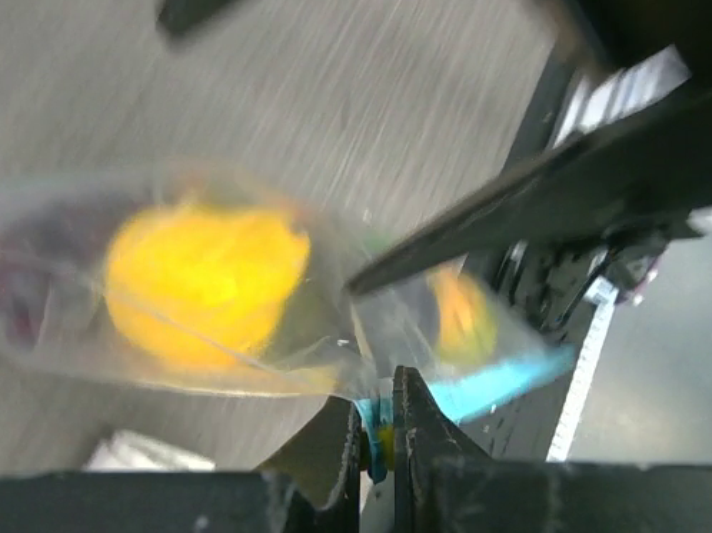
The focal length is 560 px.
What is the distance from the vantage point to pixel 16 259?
0.363 m

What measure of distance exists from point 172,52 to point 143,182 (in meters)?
0.101

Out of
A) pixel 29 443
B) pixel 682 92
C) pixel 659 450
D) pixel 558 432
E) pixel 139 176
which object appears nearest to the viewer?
pixel 682 92

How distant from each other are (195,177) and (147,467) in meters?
0.202

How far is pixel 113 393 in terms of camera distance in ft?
1.239

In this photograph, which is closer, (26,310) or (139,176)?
(26,310)

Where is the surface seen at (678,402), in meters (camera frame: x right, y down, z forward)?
(0.335, 0.141, 0.552)

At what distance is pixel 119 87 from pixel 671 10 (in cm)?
38.8

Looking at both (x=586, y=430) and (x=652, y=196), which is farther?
(x=586, y=430)

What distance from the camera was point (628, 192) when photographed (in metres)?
0.104

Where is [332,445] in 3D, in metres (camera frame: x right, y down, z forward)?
(-0.004, 0.028, 0.087)

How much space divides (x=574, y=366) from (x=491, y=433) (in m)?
0.109

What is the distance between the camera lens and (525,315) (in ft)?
1.623

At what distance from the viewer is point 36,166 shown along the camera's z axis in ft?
1.258

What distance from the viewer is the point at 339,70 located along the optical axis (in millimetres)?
473

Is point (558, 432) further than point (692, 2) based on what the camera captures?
Yes

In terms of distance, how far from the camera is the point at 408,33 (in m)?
0.503

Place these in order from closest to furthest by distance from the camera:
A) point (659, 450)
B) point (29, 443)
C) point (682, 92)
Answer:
1. point (682, 92)
2. point (29, 443)
3. point (659, 450)

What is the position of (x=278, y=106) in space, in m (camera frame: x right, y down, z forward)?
(-0.060, -0.124, 0.449)

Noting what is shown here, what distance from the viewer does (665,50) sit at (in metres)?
0.109

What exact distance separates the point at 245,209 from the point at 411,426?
0.352 m

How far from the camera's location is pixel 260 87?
1.466ft

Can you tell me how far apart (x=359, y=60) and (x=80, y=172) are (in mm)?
235
